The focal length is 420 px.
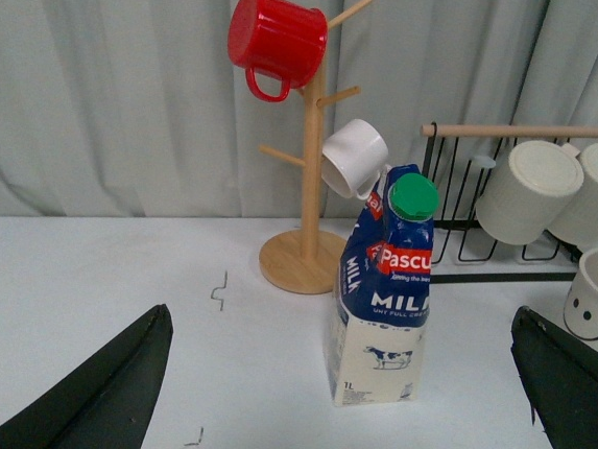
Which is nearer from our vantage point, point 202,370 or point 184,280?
point 202,370

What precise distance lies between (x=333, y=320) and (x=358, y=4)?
0.301 meters

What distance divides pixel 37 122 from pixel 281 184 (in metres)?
0.321

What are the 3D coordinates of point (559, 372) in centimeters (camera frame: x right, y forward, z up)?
(5.3, 8.4, -3.0)

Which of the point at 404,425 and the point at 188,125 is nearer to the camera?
the point at 404,425

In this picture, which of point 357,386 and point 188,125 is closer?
point 357,386

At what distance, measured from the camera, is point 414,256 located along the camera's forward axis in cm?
26.9

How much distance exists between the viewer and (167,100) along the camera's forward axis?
50.5cm

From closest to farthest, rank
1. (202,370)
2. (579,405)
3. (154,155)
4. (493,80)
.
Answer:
1. (579,405)
2. (202,370)
3. (493,80)
4. (154,155)

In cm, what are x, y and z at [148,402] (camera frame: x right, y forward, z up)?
(-3.2, 8.8, -3.8)

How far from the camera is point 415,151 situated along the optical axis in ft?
1.839

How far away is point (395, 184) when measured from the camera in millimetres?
273

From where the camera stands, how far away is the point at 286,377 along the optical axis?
0.393 meters

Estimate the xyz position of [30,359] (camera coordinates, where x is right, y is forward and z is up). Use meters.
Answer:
(-0.265, 0.406, -0.133)

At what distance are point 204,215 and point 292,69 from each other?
0.315 meters

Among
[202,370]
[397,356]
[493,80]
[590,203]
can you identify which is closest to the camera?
[397,356]

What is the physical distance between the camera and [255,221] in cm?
62.5

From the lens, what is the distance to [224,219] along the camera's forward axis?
630mm

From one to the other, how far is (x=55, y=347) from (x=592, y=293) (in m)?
0.504

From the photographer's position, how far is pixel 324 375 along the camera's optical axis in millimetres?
396

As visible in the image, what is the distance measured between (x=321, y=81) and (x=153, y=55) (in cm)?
20.4

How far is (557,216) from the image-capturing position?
0.467 metres

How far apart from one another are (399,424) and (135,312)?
29.8cm
